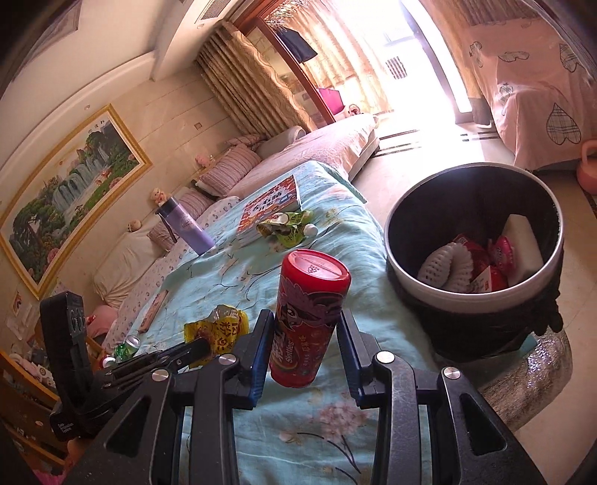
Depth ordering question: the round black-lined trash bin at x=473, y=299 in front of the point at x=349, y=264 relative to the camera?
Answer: Yes
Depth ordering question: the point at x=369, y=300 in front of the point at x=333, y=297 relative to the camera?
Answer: No
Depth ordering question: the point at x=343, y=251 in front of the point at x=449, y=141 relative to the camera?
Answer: Yes
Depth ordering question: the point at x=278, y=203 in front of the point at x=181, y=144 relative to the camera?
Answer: Yes
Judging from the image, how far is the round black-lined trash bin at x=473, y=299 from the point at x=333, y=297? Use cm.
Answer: Approx. 11.1 cm
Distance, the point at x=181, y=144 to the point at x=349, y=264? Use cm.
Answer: Approx. 287.4 cm
